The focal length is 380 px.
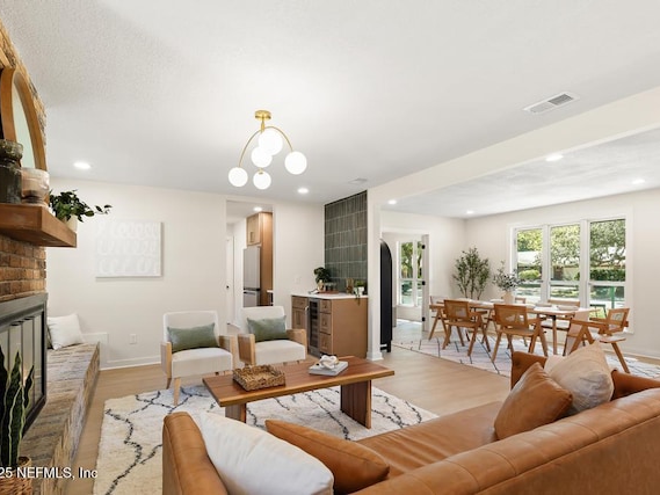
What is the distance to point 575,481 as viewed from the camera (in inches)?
48.4

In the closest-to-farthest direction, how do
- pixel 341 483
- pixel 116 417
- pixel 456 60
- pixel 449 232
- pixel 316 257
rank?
1. pixel 341 483
2. pixel 456 60
3. pixel 116 417
4. pixel 316 257
5. pixel 449 232

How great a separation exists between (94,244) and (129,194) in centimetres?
77

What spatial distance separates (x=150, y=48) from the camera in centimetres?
200

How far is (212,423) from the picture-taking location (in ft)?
4.11

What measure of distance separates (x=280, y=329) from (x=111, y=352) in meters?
2.31

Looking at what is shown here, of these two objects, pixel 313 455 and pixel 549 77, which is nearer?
pixel 313 455

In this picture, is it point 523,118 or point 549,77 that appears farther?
point 523,118

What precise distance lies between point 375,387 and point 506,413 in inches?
91.3

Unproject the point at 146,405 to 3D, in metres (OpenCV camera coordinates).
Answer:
(-1.66, 1.44, 3.53)

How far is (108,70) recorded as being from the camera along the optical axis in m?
2.23

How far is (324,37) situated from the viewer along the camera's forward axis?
6.18 ft

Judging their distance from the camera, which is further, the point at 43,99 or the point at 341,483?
the point at 43,99

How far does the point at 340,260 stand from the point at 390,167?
221 centimetres

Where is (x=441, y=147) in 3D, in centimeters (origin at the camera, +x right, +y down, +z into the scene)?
(105, -94, 359)

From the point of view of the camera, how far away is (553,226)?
695cm

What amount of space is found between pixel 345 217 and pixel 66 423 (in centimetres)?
443

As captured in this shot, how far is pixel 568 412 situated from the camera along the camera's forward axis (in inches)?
64.3

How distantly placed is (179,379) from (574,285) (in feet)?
21.1

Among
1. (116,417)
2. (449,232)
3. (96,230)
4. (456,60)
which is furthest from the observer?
(449,232)

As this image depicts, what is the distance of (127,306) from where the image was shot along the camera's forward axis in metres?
5.10

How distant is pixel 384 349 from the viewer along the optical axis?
19.3ft

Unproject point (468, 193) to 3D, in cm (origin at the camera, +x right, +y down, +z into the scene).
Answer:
(209, -82, 574)
